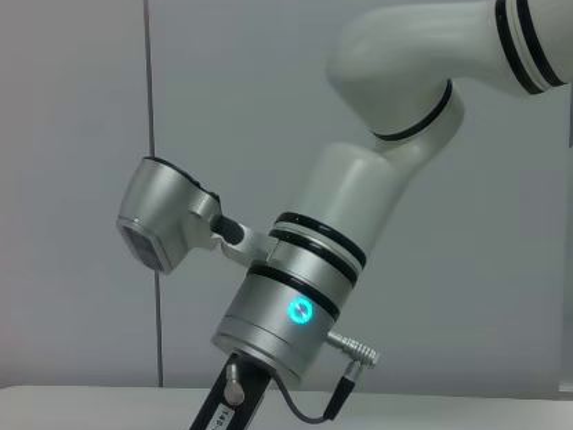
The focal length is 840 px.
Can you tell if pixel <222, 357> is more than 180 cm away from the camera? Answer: no
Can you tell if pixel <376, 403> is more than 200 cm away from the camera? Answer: no
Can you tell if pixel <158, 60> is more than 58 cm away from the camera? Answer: yes
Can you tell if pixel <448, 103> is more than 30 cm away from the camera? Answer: yes
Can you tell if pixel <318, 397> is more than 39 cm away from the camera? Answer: yes
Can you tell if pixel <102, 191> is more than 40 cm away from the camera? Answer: yes
